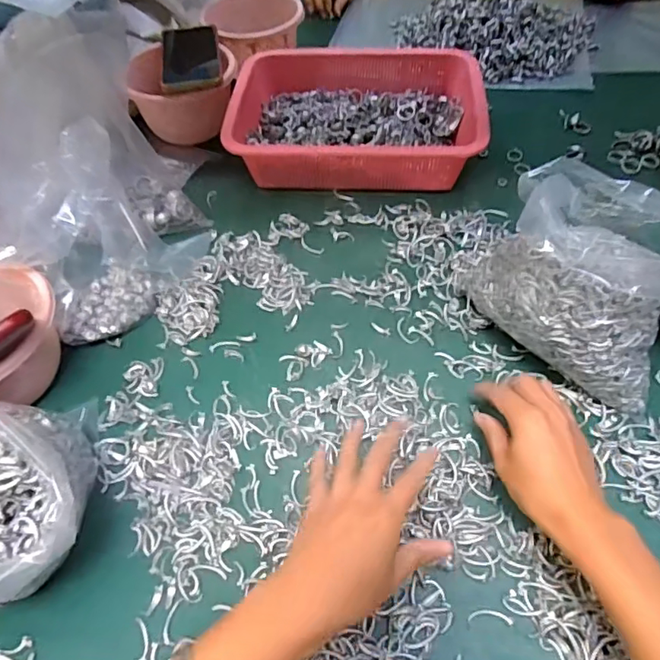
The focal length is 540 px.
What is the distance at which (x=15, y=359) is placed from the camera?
43.5cm

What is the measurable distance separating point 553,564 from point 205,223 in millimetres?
488

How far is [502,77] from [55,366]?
27.77 inches

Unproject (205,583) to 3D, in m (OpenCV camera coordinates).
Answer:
(-0.092, 0.188, 0.400)

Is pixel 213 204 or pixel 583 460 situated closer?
pixel 583 460

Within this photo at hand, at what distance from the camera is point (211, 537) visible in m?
0.42

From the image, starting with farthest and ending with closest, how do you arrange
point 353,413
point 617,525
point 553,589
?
1. point 353,413
2. point 553,589
3. point 617,525

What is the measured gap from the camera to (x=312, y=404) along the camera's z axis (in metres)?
0.48

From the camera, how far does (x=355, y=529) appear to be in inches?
13.37

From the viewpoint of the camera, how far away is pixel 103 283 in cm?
56.6

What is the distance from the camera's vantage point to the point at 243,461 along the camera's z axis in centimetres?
45.6

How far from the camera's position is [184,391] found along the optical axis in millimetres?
500

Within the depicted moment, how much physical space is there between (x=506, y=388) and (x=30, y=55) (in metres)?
0.66

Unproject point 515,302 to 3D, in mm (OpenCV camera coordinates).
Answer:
(154, -23, 448)

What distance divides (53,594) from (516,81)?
826 millimetres

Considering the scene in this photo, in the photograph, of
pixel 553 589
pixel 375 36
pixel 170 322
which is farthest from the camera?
pixel 375 36

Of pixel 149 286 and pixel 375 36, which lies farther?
pixel 375 36

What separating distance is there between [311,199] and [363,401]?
0.29 m

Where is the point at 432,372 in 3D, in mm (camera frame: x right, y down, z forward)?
(95, 39, 500)

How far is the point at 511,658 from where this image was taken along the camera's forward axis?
36.2cm

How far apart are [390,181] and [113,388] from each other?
38.7 centimetres

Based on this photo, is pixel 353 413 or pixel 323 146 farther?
pixel 323 146

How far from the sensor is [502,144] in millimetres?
707
